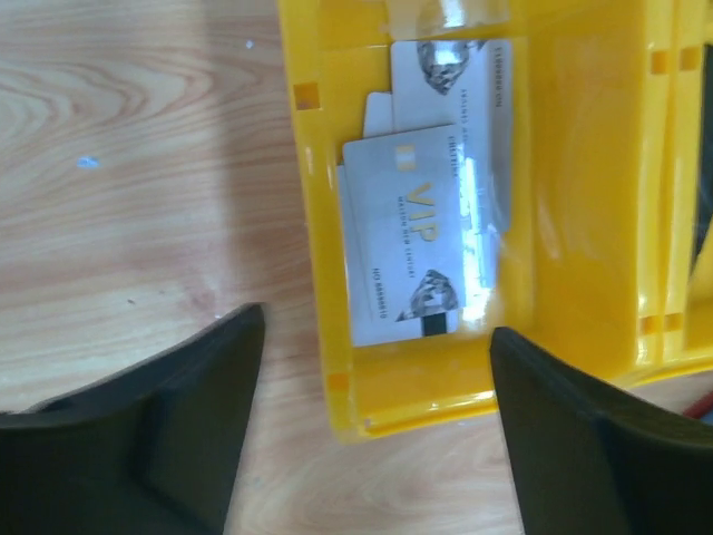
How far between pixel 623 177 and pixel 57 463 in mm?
171

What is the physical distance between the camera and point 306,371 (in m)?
0.237

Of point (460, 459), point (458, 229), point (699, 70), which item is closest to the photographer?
point (699, 70)

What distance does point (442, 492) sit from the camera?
0.262m

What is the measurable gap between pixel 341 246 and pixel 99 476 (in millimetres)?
93

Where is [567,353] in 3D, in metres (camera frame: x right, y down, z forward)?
(0.095, 0.039, 0.212)

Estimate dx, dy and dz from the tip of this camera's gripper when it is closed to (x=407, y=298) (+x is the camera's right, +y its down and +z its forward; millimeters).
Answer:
(18, -6, 77)

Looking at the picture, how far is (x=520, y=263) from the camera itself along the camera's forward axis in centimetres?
23.3

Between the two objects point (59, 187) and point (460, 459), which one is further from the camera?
point (460, 459)

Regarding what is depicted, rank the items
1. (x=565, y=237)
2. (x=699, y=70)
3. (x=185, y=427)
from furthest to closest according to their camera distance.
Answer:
(x=565, y=237), (x=699, y=70), (x=185, y=427)

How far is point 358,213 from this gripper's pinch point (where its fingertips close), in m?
0.078

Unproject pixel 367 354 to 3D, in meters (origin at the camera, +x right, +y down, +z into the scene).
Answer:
(0.005, 0.042, 0.232)

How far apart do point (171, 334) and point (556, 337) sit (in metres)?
0.178

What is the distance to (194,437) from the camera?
0.319 feet

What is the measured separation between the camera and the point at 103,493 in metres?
0.066

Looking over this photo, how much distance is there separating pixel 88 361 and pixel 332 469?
0.129 metres

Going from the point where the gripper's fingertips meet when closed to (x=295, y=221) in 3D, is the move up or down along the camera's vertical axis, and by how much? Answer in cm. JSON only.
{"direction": "up", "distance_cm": 4.1}

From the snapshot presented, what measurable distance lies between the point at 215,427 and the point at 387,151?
139 millimetres

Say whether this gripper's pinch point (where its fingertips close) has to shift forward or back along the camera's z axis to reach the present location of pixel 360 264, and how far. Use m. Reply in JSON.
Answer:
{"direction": "forward", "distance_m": 0.071}

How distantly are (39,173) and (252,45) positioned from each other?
102 millimetres

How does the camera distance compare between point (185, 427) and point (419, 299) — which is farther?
point (419, 299)

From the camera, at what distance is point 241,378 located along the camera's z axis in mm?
130

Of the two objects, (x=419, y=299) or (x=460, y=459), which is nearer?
(x=419, y=299)

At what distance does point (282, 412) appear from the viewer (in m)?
0.240

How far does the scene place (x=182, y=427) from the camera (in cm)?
9.1

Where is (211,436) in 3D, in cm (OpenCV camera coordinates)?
(-3.2, 3.7, 10.7)

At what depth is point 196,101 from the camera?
8.02 inches
